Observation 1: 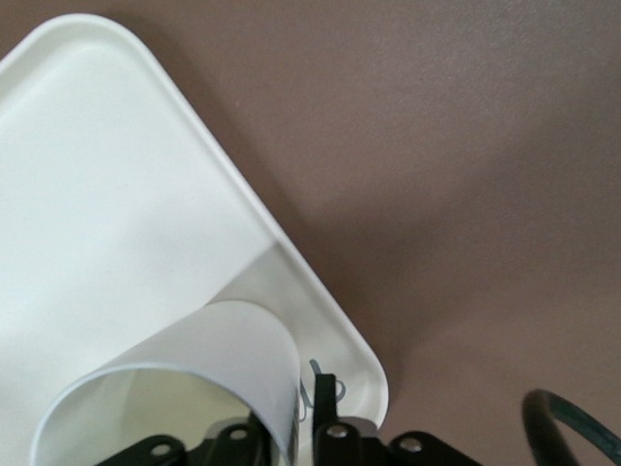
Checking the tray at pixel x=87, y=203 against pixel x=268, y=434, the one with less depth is pixel x=268, y=434.
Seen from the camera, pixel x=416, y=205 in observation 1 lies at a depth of 18.7 cm.
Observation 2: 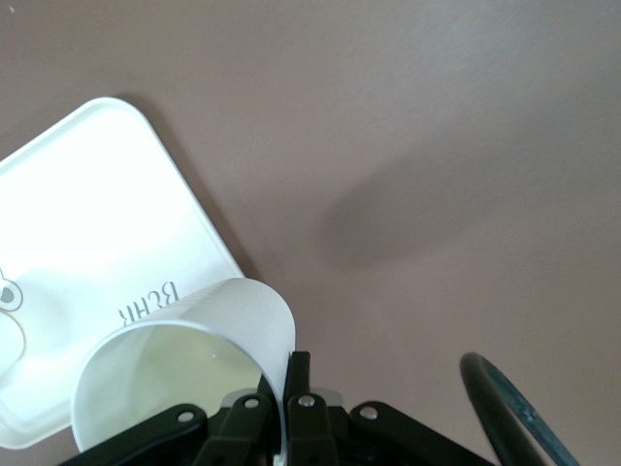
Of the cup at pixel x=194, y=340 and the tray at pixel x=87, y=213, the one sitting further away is the tray.
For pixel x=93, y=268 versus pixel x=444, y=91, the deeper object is pixel x=93, y=268.
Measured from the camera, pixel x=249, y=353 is 13.3 cm away.
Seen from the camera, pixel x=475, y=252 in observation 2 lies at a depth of 29.6 cm.
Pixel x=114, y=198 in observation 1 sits 19.6 cm from the camera.
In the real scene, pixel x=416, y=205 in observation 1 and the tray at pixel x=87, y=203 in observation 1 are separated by 14.5 cm, point to point.
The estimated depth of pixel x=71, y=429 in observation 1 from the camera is 14.3 cm.
